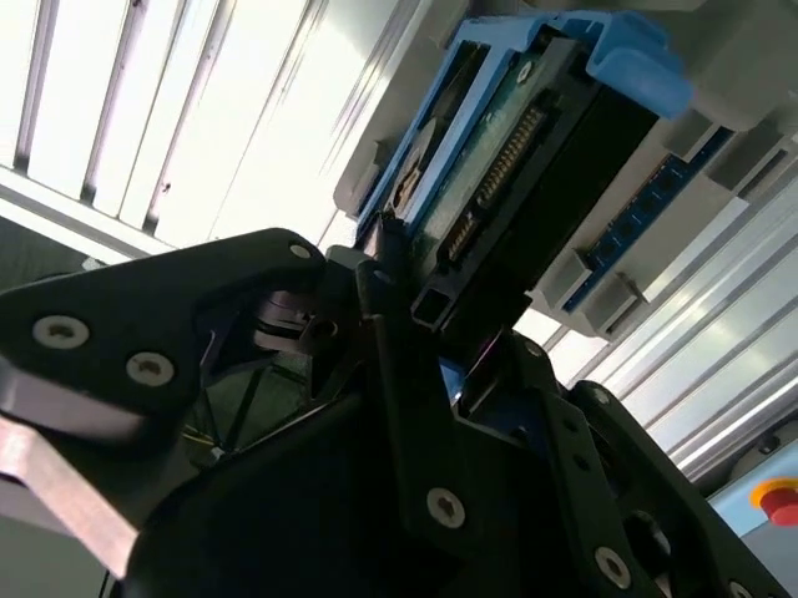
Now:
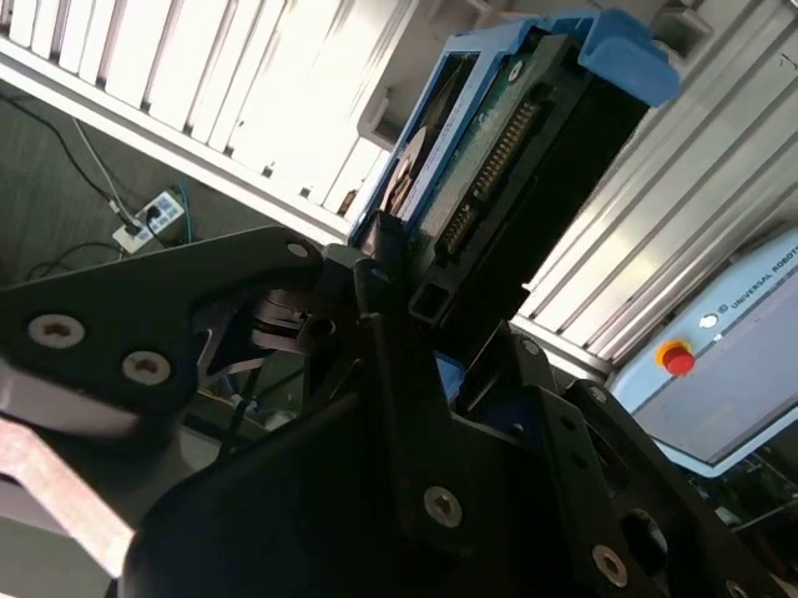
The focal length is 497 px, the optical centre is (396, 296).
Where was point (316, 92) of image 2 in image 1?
[271, 146]
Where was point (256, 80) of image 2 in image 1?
[181, 128]
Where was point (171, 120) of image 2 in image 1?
[62, 184]
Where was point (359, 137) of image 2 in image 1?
[337, 211]
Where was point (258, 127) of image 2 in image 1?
[190, 194]
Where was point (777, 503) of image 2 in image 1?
out of view
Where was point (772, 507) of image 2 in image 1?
out of view
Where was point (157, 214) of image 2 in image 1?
hidden
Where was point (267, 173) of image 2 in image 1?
hidden
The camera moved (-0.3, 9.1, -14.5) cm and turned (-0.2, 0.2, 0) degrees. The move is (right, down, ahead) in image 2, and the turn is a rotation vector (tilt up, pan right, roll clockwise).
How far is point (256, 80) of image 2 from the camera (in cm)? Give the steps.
Same point in image 1: (181, 128)
Lens distortion: small
With the camera's turn undone = (181, 128) rotated by (0.2, -0.2, 0) degrees = (179, 126)
Parallax in x = 179 − 256 = -77 px
Pixels from centre = 179 − 396 = -217 px
Depth = (focal length × move right − pixels from centre × move ahead) ÷ parallax = (497 × (-0.3) − (-217) × (-14.5)) ÷ (-77) = (-149.1 − 3146.5) ÷ (-77) = -3295.6 ÷ (-77) = 42.8 cm
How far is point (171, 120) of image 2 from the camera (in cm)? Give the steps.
Same point in image 1: (62, 184)
Lens distortion: small
With the camera's turn undone = (62, 184) rotated by (0.2, -0.2, 0) degrees = (59, 182)
Parallax in x = 59 − 171 = -112 px
Pixels from centre = 59 − 396 = -337 px
Depth = (focal length × move right − pixels from centre × move ahead) ÷ parallax = (497 × (-0.3) − (-337) × (-14.5)) ÷ (-112) = (-149.1 − 4886.5) ÷ (-112) = -5035.6 ÷ (-112) = 45.0 cm
